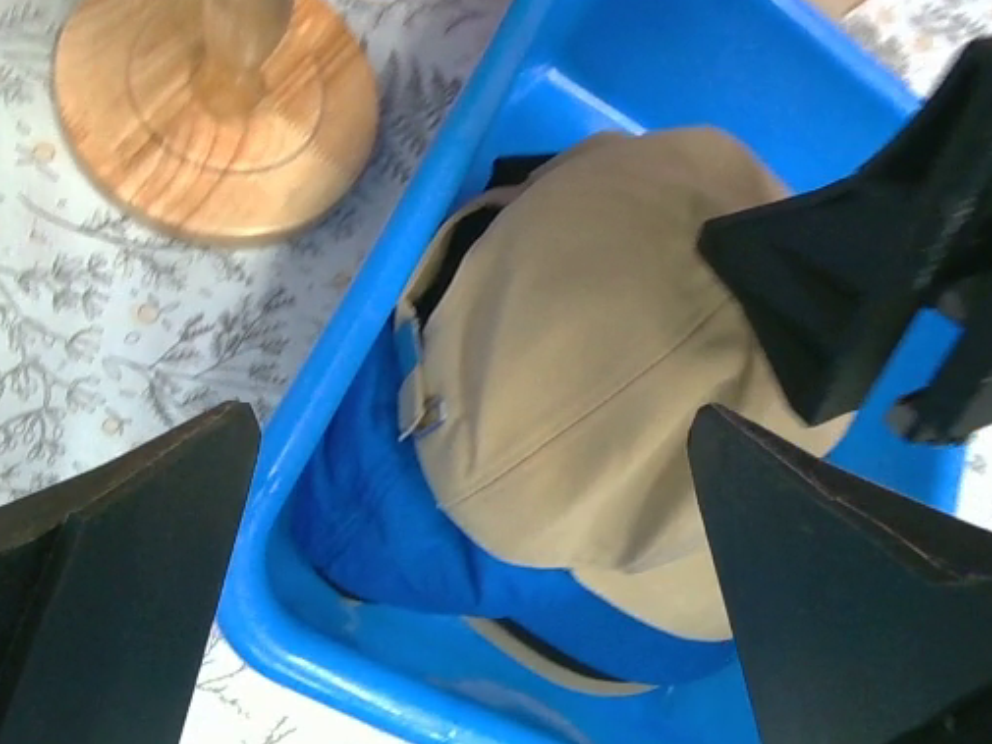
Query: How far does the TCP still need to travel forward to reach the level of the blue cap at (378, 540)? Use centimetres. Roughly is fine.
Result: 5
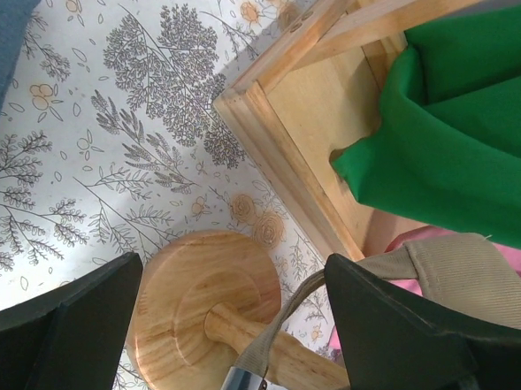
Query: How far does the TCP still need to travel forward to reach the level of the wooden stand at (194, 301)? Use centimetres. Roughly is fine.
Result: 5
